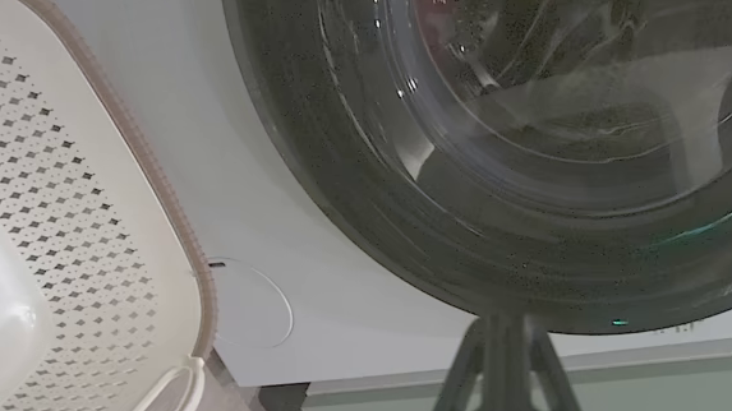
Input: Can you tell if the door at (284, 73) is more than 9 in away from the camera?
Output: yep
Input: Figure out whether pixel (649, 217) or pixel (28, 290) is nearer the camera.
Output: pixel (649, 217)
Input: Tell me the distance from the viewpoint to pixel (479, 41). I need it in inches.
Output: 19.1
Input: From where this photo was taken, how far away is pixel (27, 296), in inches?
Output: 22.3
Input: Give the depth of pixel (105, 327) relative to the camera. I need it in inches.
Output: 22.0
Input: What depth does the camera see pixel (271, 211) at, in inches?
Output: 23.2
